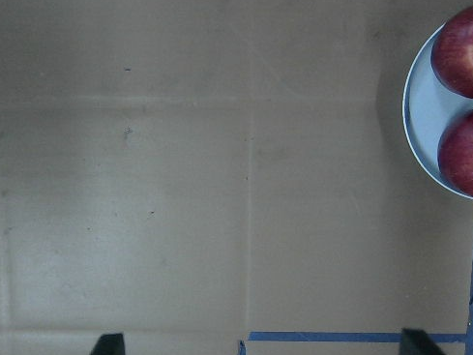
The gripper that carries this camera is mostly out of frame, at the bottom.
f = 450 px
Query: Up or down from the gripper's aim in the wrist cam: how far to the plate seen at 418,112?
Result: Should be 3.7 inches up.
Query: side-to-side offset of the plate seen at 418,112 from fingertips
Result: 6.7 inches to the right to line up with the plate seen at 418,112.
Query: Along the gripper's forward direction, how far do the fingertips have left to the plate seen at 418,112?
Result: Close to 11.1 inches.
